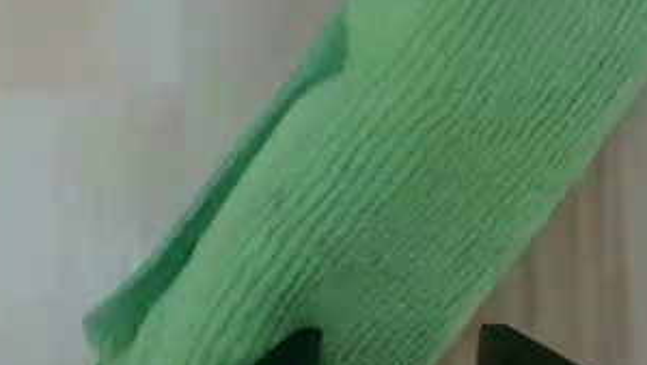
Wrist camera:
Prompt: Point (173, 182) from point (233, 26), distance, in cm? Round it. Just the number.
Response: 3

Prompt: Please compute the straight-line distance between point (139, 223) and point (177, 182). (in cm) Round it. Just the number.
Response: 1

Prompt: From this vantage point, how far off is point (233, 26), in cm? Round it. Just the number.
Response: 15

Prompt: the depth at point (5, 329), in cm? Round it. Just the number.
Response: 14

